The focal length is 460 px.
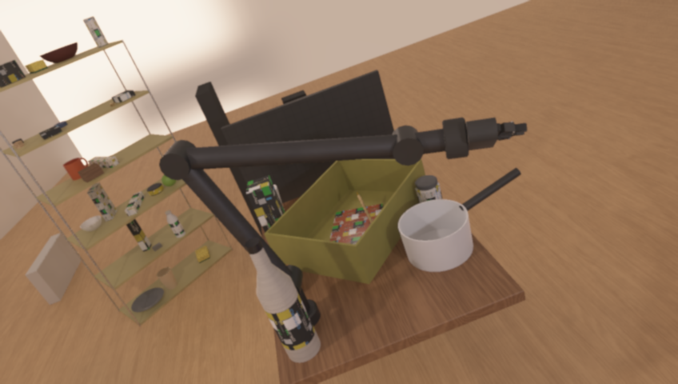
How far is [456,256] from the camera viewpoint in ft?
3.530

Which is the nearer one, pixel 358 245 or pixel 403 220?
pixel 358 245

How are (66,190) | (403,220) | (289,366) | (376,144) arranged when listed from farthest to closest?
(66,190) > (403,220) > (289,366) > (376,144)

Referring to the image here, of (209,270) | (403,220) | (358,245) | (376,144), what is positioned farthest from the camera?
(209,270)

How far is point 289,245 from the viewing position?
3.984 ft

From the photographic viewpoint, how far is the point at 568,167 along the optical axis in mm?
2466

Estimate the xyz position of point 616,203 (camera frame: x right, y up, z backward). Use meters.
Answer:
(1.278, -0.053, -2.117)

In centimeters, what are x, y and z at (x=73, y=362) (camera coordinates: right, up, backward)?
(-134.9, -86.2, -232.9)

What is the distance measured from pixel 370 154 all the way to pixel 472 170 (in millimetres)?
2018

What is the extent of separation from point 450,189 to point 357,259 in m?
1.655

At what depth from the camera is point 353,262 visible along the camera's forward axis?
43.87 inches

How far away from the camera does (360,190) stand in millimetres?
1533

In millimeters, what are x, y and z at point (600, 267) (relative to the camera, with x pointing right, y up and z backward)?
(1041, -301, -1831)

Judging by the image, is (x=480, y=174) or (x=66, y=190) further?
(x=480, y=174)

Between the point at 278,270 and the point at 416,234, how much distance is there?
1.466 feet

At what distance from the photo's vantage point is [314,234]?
1.391 metres

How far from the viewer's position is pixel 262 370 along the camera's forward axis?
1906 mm

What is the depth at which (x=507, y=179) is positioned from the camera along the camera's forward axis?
1.132 m

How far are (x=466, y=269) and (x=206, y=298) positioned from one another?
5.714 ft

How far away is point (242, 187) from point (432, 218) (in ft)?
4.447

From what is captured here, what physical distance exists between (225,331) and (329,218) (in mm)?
1068

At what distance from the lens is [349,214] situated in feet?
4.592

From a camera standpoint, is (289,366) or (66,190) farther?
(66,190)
